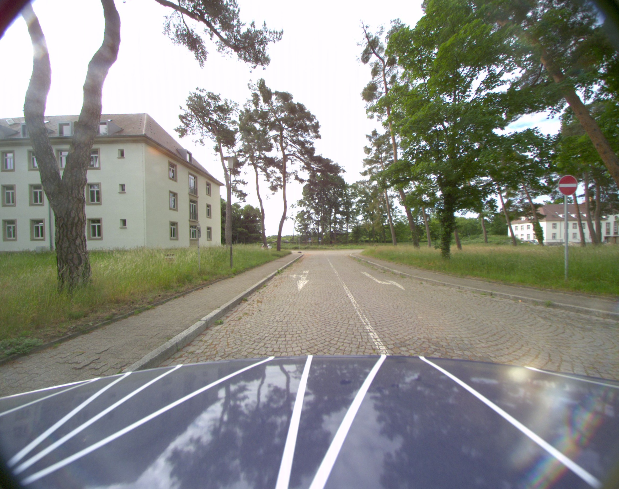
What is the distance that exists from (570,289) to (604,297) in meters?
0.62

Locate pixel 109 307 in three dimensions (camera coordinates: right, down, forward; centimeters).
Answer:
(-427, 128, 460)

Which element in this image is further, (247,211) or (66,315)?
(247,211)

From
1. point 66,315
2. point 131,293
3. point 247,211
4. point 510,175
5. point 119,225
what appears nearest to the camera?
point 66,315

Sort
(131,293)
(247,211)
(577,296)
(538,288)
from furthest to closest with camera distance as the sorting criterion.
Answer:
(247,211), (538,288), (577,296), (131,293)

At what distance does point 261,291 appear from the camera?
7.76m

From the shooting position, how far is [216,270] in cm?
978

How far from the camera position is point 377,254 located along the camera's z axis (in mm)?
21180

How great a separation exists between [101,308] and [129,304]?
540mm

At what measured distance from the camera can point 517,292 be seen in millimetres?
6744

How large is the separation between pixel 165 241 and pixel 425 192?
84.5 feet

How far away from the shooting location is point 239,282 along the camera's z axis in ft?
29.2

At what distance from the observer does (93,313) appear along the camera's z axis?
4303 millimetres

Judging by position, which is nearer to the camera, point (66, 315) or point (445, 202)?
point (66, 315)

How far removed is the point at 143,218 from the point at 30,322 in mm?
21959

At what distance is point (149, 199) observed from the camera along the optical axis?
21957 millimetres

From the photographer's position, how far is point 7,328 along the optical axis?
349 centimetres

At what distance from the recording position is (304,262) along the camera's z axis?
1852 centimetres

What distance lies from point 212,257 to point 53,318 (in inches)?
249

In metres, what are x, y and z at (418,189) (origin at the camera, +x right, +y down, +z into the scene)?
(7.21, -3.82, 14.59)

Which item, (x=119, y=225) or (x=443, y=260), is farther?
(x=119, y=225)

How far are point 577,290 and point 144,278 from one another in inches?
459

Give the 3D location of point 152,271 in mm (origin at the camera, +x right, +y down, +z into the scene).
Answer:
(-5088, 800, 7000)
